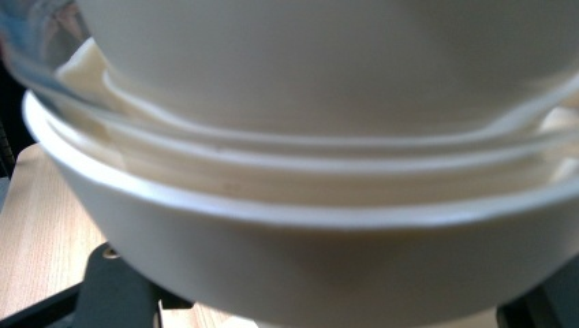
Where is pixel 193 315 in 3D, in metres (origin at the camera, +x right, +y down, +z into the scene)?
(-0.065, 0.103, 0.201)

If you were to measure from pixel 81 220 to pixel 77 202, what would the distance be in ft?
0.097

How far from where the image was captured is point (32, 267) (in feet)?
0.761

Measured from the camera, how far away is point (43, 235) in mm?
257

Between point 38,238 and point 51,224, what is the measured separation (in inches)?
0.64

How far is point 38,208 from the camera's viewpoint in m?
0.284

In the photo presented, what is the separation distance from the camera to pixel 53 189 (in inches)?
12.10

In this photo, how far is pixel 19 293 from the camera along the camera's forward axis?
21.4 cm

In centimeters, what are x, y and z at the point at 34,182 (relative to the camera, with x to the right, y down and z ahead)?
(-27.3, 1.9, 31.7)

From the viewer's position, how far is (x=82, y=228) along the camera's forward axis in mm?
264

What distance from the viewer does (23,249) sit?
246mm

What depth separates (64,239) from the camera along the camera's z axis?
0.254 metres

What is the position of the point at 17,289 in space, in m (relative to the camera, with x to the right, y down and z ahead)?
(-0.200, 0.091, 0.217)

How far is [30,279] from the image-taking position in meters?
0.223
